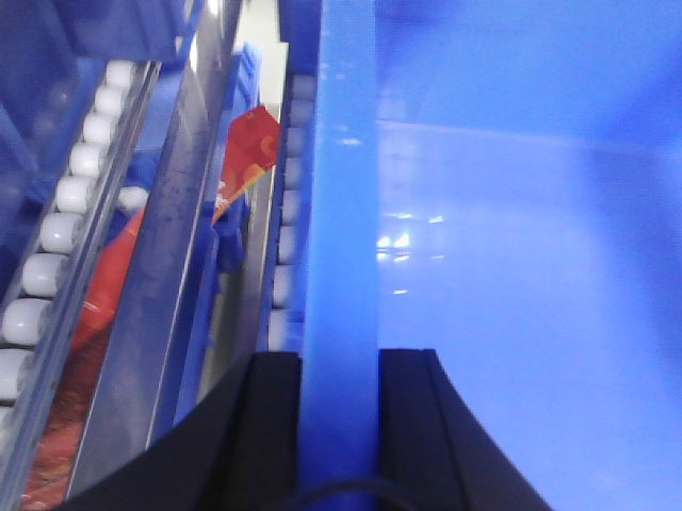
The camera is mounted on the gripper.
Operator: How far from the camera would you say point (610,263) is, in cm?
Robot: 31.1cm.
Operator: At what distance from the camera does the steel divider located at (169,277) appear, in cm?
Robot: 33.7cm.
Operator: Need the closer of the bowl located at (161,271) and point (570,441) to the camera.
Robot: There isn't a bowl in this view.
